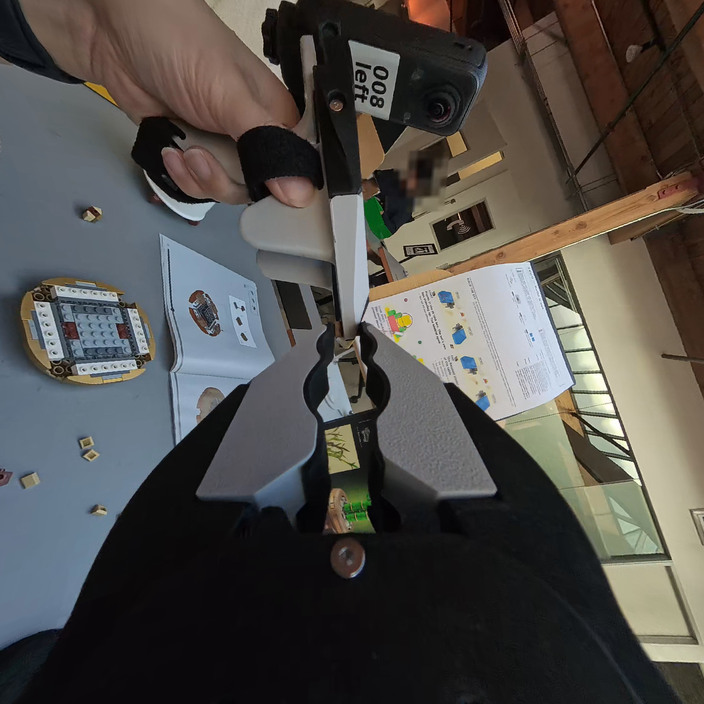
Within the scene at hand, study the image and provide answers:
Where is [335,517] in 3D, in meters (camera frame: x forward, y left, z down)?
(0.435, 0.025, 0.244)

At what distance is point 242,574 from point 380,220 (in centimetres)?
218.6

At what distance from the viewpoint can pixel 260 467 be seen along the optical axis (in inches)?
2.73

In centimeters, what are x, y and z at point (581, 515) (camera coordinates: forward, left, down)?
(371.7, -289.1, 205.6)

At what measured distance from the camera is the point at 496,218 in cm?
424.1

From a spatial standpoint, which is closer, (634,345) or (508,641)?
(508,641)

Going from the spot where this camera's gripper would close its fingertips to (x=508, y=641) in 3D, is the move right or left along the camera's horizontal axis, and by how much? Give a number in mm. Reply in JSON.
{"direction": "right", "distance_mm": 23}

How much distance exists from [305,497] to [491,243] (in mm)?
4963

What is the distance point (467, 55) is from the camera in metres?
0.159

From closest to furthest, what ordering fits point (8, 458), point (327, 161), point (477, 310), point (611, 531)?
point (327, 161), point (8, 458), point (477, 310), point (611, 531)

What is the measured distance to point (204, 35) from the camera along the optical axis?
123 mm

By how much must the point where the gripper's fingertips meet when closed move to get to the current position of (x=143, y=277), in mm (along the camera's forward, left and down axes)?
(197, 245, -76)

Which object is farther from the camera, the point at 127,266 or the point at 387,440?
the point at 127,266

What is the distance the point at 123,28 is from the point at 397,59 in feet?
0.419

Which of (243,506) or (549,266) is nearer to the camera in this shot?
(243,506)

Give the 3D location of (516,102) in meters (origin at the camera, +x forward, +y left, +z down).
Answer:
(4.054, -2.252, -3.429)

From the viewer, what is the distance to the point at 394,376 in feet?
0.323

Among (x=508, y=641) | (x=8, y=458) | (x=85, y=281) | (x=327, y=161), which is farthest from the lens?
(x=85, y=281)

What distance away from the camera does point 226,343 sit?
41.9 centimetres

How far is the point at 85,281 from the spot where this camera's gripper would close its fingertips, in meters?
0.280

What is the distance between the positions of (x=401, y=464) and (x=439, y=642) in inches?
1.25

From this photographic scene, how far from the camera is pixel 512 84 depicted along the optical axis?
4.060 m

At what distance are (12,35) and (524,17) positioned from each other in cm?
688.2

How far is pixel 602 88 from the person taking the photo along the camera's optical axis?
3273 millimetres

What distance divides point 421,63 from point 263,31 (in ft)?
0.310

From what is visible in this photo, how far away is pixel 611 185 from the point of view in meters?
3.639

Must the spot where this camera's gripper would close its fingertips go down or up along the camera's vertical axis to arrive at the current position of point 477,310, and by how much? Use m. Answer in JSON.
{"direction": "up", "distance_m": 0.067}
